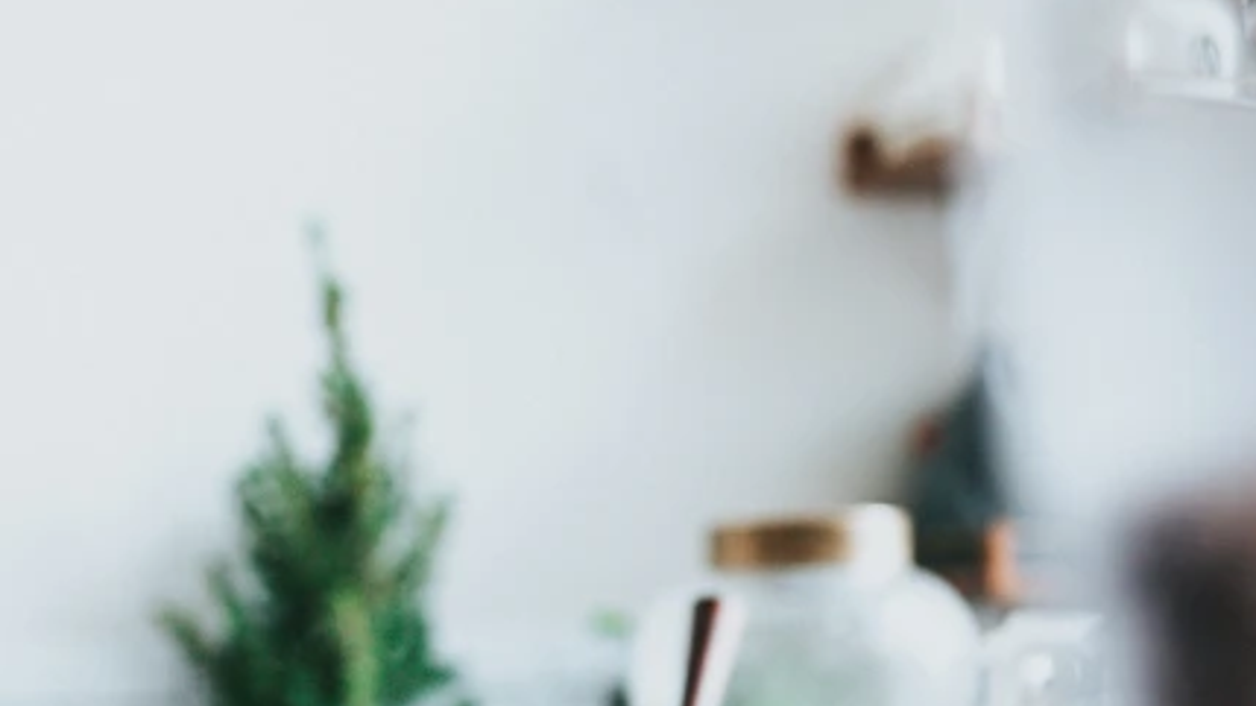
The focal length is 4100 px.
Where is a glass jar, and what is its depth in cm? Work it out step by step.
Location: (824, 637)
Opposite edges: (645, 619), (979, 654)
Span in pixels = sqrt((979 - 645)^2 + (654 - 619)^2) = 336 px
Real span ≈ 20.3 cm
Distance = focal length * real span / span in pixels = 4100 * 20.3 / 336 = 247.7 cm
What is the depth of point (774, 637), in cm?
249.6
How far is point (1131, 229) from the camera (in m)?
0.766
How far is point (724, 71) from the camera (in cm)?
357.0
